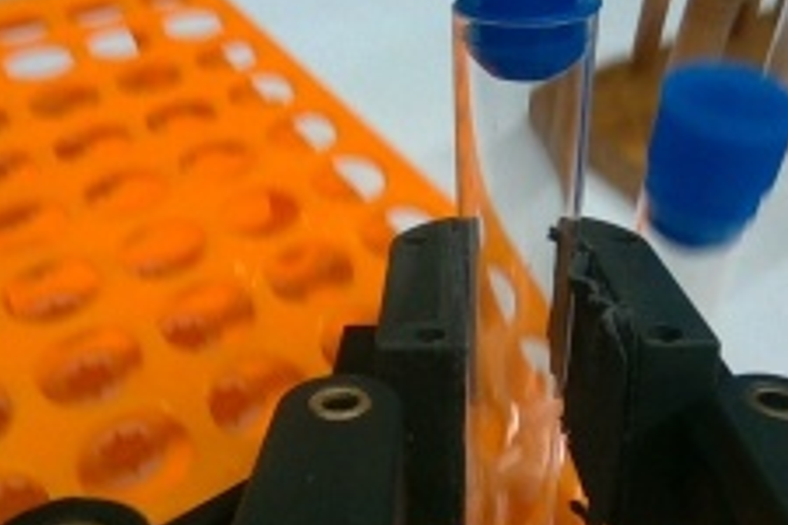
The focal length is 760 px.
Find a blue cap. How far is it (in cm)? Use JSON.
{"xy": [726, 124], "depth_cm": 8.3}
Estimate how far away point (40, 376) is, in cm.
13.4
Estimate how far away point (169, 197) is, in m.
0.172
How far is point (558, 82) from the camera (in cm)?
6.6
